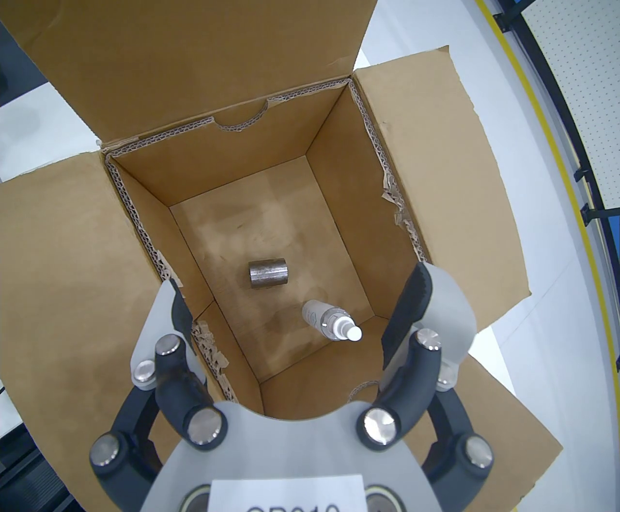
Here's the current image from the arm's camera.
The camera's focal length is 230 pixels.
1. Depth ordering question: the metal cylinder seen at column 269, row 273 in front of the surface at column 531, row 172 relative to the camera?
yes
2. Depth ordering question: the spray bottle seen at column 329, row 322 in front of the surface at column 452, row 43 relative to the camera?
yes
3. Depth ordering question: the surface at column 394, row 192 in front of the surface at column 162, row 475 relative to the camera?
no
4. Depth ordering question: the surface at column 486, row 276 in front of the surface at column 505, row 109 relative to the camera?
yes
